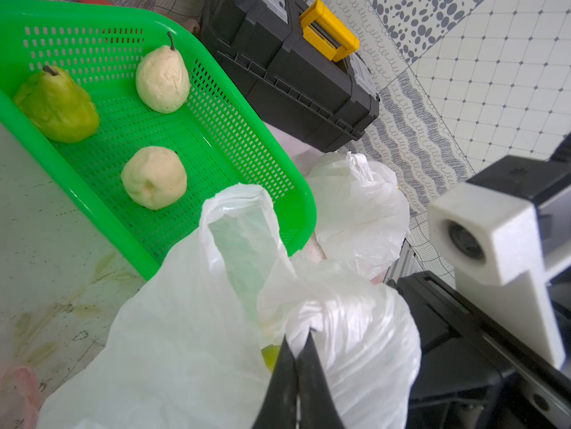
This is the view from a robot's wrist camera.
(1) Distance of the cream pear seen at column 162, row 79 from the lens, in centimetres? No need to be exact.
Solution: 34 cm from the camera.
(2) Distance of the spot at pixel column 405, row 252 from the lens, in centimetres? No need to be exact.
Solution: 76 cm from the camera.
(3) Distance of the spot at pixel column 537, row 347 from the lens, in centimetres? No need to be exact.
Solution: 10 cm from the camera.
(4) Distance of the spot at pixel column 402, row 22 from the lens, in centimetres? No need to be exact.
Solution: 57 cm from the camera.
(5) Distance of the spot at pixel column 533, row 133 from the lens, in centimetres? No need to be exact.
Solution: 51 cm from the camera.
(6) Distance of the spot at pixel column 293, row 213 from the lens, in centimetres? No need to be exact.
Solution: 41 cm from the camera.
